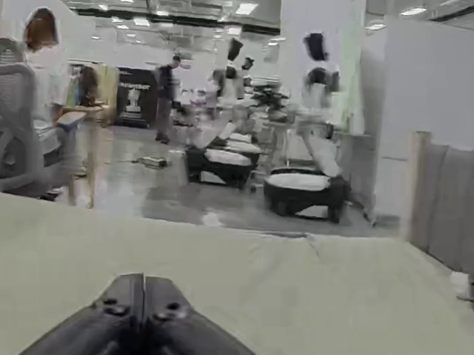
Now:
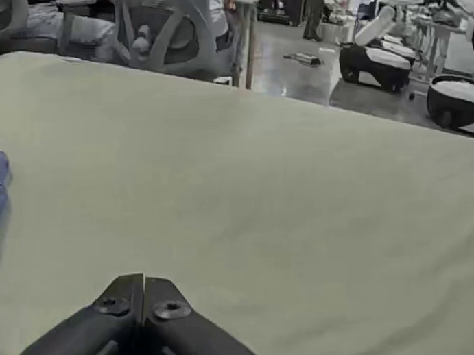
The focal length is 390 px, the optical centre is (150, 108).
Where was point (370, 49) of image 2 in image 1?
[210, 150]
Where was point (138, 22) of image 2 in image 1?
out of view
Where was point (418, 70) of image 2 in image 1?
[264, 163]
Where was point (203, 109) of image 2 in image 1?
[11, 221]
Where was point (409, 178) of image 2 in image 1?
[167, 269]
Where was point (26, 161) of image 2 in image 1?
out of view
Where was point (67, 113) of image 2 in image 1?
out of view
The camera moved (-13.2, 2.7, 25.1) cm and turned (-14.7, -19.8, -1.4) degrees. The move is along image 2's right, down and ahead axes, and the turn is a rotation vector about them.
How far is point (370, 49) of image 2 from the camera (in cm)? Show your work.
Same point in image 1: (210, 150)
Lens distortion: too large to triangulate
Estimated depth ≈ 328.4 cm
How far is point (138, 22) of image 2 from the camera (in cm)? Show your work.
Same point in image 1: out of view, so can't triangulate
Estimated depth ≈ 146.6 cm
